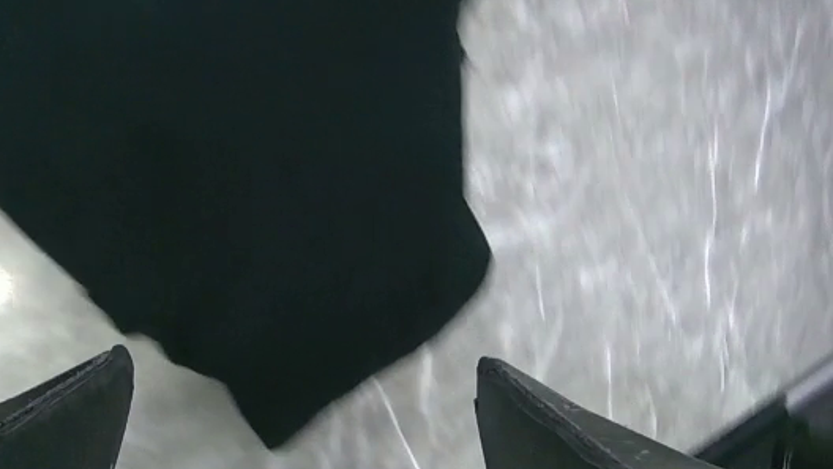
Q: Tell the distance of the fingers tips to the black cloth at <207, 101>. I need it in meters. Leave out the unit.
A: 0.188
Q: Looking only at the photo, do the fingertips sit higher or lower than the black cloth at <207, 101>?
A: lower
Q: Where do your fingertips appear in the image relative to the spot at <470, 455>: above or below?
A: above
